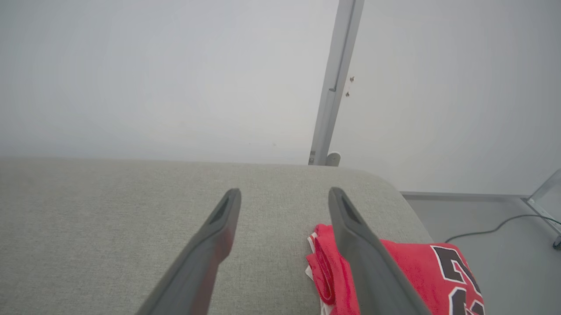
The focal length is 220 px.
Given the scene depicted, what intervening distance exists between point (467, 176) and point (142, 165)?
41.22 inches

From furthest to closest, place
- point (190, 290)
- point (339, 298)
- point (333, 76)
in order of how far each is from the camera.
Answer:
point (333, 76)
point (339, 298)
point (190, 290)

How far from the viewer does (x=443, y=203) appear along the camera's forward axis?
925mm

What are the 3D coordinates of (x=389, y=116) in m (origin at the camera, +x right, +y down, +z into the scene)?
(0.327, -0.119, 0.646)

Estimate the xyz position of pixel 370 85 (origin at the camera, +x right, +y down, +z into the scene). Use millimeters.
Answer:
(246, -192, 588)

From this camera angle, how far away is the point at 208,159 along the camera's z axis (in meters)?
0.60

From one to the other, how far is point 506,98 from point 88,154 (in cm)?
119.7

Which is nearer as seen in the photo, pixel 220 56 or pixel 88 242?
pixel 88 242

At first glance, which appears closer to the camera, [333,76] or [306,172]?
[306,172]

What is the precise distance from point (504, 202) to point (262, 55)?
48.42 inches

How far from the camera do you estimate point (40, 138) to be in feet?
1.72

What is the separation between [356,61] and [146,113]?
534 mm

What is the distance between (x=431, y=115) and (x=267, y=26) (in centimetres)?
55.0

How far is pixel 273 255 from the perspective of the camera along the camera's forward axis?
27.1cm

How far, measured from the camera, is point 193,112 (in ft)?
1.74

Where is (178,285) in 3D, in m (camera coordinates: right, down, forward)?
(-0.030, 0.038, 0.063)

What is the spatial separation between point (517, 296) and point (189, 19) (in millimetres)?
1174

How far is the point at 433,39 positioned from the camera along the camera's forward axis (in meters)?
0.53

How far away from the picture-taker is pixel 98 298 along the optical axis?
21.1 cm

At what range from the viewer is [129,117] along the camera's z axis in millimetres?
522

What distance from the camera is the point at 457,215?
2.892 ft

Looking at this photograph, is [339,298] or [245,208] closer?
[339,298]

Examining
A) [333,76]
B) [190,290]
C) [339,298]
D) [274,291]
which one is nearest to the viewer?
[190,290]
